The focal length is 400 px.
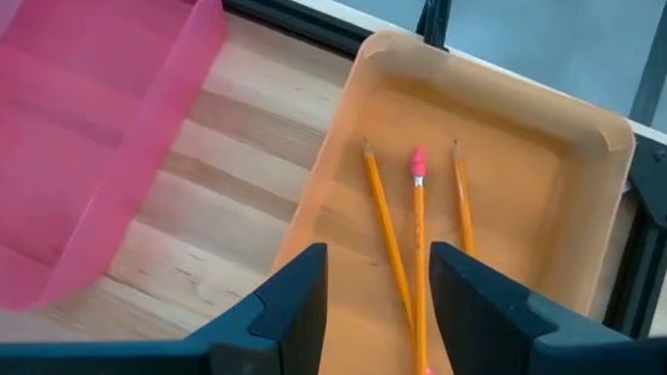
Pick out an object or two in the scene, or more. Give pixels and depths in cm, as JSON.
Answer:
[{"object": "orange bin", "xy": [533, 203], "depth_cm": 30.3}]

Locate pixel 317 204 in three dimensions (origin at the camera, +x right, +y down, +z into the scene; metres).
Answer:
(-0.012, 0.013, 0.307)

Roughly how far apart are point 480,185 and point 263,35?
0.705 feet

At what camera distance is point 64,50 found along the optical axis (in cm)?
33.0

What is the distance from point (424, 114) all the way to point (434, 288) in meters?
0.23

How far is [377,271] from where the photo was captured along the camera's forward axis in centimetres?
29.9

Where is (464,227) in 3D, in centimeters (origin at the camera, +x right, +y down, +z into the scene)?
(10.1, 3.1, 29.7)

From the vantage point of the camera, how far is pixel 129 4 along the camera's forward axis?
33.6 cm

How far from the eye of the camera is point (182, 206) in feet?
1.01

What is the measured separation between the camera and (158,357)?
35mm

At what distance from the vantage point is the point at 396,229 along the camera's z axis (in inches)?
11.89

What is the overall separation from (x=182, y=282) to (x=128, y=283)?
41mm

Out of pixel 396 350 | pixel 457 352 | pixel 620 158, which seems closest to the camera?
pixel 457 352

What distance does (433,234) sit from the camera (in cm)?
30.1

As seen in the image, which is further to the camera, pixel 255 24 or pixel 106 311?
pixel 255 24

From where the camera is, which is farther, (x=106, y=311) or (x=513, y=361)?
(x=106, y=311)

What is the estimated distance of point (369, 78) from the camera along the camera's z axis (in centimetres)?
29.9

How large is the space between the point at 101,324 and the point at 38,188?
0.385 feet
